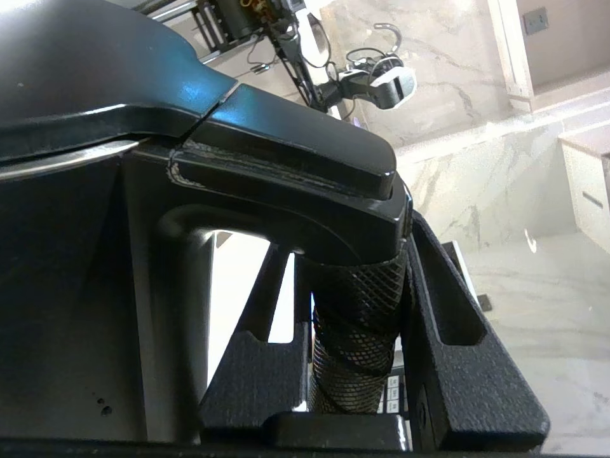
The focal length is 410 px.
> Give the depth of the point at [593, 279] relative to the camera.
I'd say 108.1 cm.
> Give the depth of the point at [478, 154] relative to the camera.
I'd say 137.2 cm.
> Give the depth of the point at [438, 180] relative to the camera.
I'd say 142.5 cm.
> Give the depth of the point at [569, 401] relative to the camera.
I'd say 78.4 cm.
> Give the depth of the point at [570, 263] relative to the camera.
I'd say 118.4 cm.
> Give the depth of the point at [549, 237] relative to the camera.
I'd say 135.8 cm.
